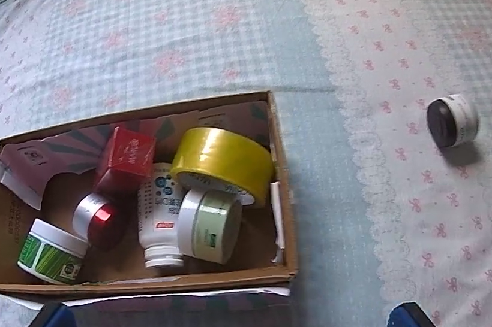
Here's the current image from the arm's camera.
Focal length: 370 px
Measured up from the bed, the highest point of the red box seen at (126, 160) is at 9 centimetres.
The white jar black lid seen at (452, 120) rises 5 centimetres from the bed.
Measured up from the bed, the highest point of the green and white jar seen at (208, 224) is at 6 centimetres.
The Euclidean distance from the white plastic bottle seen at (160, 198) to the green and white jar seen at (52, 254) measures 13 centimetres.
